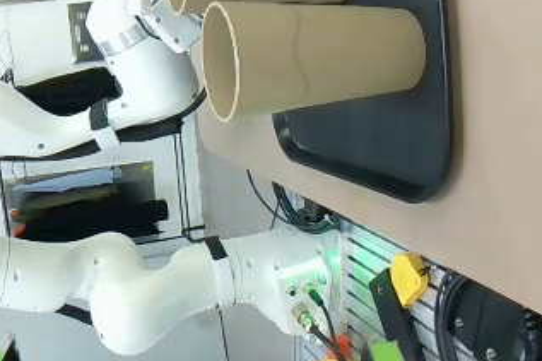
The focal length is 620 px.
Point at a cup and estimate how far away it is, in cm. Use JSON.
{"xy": [272, 57], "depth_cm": 40.3}
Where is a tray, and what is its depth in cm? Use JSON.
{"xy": [387, 144], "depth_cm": 52.3}
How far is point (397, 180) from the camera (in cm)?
50.9
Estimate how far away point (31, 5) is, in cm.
407.8
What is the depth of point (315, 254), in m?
0.953
